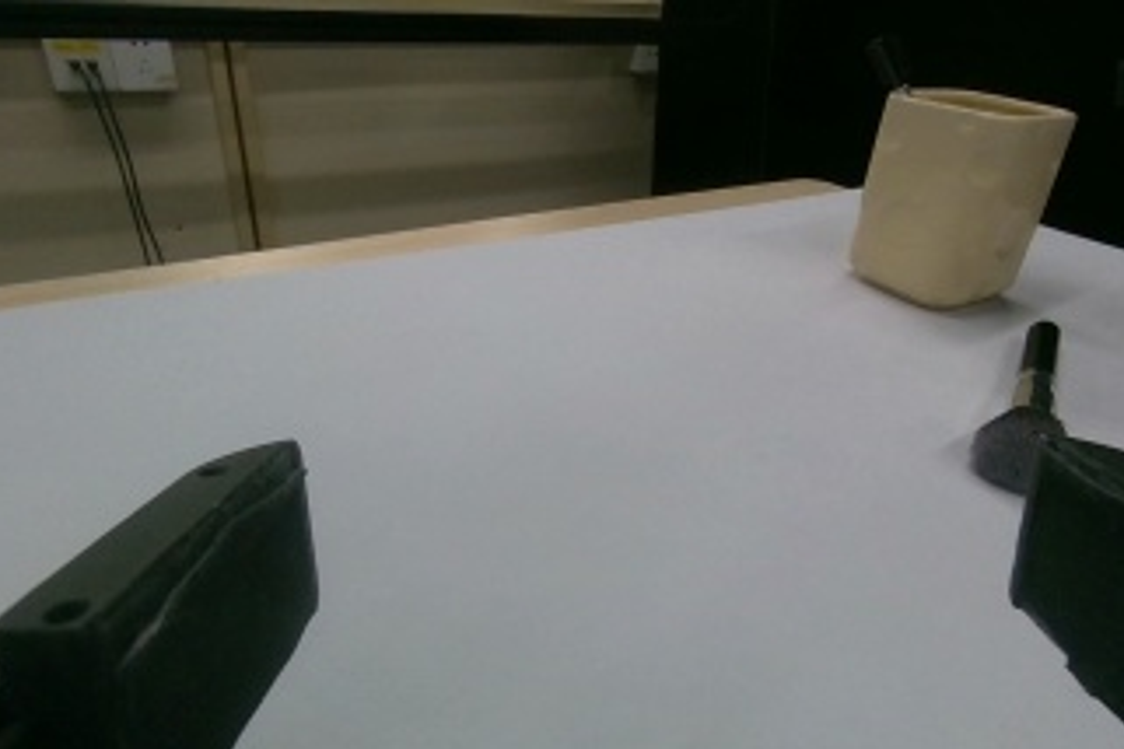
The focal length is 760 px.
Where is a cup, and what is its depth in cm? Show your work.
Position in the image: (968, 152)
Edges: (870, 174), (1039, 220)
Apparent span = √((1039 − 870)² + (220 − 174)²) = 175 px
True span ≈ 9.7 cm
Depth = focal length × true span / apparent span = 760 × 9.7 / 175 = 42.1 cm
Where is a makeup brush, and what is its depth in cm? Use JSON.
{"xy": [1006, 439], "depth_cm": 29.0}
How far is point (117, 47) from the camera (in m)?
1.178
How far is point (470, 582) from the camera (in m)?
0.230
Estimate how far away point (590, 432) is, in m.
0.305
